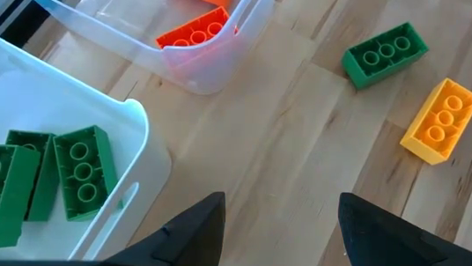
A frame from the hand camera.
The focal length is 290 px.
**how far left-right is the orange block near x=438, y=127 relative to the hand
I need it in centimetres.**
12.9cm right.

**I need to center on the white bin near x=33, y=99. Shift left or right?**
Left.

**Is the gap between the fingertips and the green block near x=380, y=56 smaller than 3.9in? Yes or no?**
No.

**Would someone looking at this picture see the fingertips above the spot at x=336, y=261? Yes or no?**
Yes.

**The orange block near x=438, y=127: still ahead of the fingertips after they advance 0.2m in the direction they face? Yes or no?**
No.

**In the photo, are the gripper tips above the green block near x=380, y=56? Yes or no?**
No.

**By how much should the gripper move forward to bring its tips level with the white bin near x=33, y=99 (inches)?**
5.9in.

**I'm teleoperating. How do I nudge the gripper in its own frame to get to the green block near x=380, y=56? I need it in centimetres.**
9.1cm right, 5.4cm up and 15.8cm forward.

